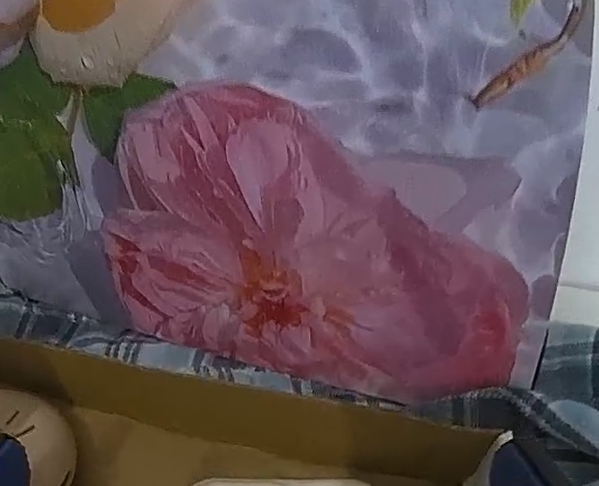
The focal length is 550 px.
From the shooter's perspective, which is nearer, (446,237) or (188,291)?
(446,237)

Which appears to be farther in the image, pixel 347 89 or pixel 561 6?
pixel 347 89

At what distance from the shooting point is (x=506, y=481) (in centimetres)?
9.6

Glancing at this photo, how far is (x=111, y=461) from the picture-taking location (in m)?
0.190

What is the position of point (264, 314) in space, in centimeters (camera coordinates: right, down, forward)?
(-1.3, 2.8, 21.3)

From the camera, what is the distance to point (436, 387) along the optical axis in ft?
0.638

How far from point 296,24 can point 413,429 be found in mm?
127

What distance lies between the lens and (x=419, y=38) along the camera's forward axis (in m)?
0.147

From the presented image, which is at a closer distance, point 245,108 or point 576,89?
point 576,89

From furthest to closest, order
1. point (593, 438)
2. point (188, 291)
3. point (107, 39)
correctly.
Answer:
point (188, 291), point (107, 39), point (593, 438)

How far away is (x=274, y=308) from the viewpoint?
0.209m

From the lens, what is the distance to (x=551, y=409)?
167 millimetres

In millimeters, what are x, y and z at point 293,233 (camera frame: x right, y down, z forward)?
(-2, -3, 192)

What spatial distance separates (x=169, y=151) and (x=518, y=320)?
0.136 metres

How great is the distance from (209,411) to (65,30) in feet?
0.507

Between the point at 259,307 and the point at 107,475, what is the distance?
0.290 ft

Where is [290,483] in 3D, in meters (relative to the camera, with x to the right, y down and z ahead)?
(-0.002, 0.079, 0.170)

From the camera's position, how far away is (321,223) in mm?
186

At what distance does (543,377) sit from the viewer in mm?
186

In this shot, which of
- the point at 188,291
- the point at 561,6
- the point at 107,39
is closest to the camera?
the point at 561,6

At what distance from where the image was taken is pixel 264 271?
0.204 metres

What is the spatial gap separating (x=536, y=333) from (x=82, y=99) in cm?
18.9

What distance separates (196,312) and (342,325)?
0.065 metres
